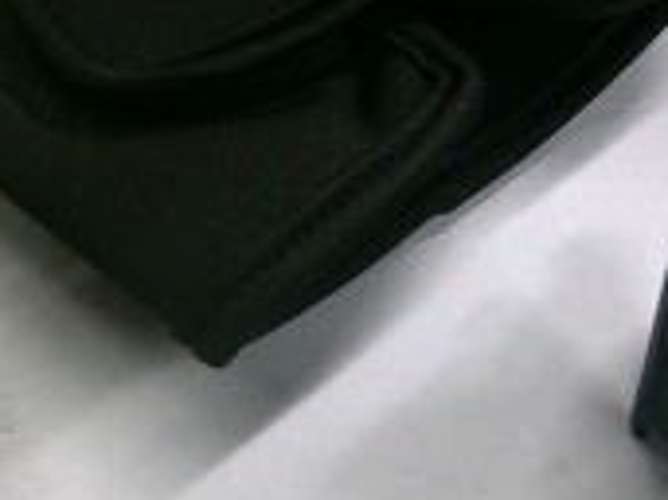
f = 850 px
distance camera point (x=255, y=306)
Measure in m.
Roughly 0.076 m.
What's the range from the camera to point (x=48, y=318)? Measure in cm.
The depth is 9.7 cm.
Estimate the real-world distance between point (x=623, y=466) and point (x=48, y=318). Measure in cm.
Somewhere around 6.8 cm.
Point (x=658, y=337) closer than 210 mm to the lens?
Yes.
